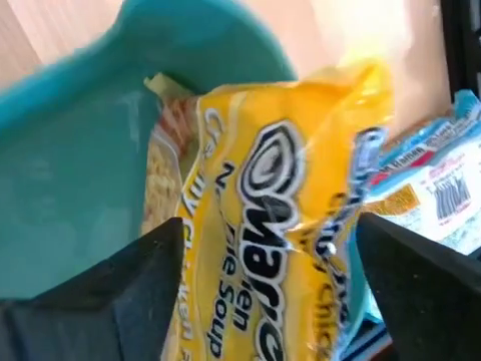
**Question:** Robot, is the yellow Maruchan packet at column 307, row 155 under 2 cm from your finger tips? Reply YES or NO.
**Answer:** NO

